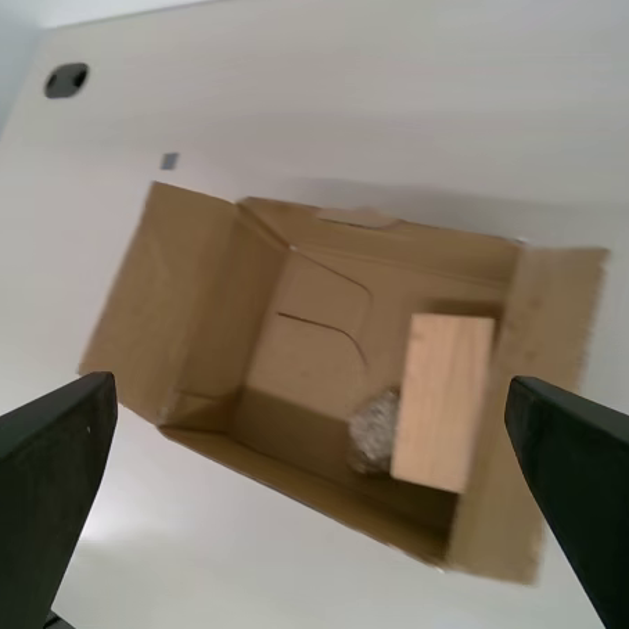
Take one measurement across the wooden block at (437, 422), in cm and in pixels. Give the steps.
True size ~ 12.3 cm
Opposite edges: (427, 485), (454, 316)
Size in pixels = sqrt((454 - 427)**2 + (485 - 316)**2) = 171 px
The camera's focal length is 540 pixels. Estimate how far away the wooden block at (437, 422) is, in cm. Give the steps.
Distance = focal length * true size / size in pixels = 540 * 12.3 / 171 = 38.8 cm
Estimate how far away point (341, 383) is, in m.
0.469
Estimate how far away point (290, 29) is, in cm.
62.4
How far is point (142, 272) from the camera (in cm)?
39.8
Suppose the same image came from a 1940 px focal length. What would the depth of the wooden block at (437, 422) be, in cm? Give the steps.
Distance = focal length * true size / size in pixels = 1940 * 12.3 / 171 = 139.5 cm
